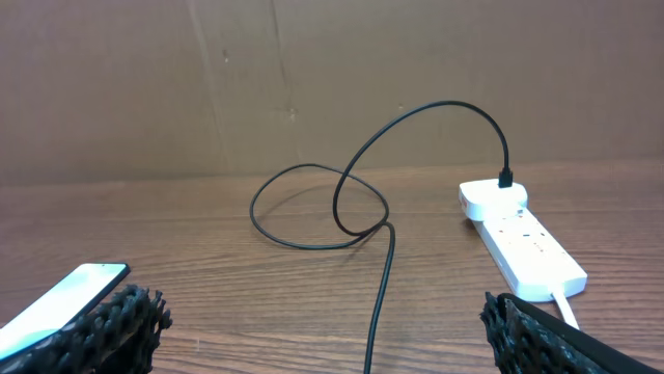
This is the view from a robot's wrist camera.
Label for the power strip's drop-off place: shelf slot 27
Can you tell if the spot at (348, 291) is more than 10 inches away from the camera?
yes

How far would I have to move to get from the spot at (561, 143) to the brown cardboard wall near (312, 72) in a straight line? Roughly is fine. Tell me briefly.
Estimated: 17 inches.

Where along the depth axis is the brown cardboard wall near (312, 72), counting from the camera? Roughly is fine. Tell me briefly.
22 inches from the camera.

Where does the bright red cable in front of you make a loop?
The cable that makes a loop on the table is black, not red.

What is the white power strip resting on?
The white power strip is resting on the wood-grain surface.

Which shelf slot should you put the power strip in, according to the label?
Shelf slot 27

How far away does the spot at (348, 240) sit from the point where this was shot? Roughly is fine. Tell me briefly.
17 inches from the camera.

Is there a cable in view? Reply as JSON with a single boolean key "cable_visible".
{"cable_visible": true}

